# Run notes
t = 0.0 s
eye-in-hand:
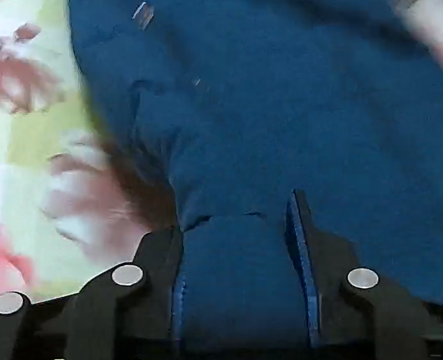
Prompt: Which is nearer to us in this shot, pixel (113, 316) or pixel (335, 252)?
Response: Pixel (113, 316)

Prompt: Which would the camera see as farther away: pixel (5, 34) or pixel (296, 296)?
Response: Pixel (5, 34)

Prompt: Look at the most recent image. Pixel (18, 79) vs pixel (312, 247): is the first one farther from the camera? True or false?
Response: True

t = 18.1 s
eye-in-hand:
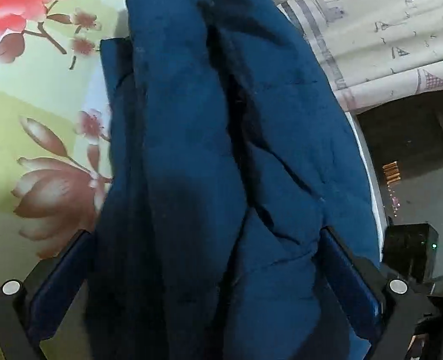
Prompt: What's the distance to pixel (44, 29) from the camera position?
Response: Around 11.2 centimeters

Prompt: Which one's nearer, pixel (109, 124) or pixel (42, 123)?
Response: Pixel (42, 123)

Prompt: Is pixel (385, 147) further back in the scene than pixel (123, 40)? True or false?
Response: True

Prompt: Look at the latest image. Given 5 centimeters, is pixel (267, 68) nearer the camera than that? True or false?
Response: False

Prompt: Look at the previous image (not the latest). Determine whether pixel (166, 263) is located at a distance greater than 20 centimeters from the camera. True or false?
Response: False

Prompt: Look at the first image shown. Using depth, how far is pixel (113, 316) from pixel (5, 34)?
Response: Around 21.2 centimeters

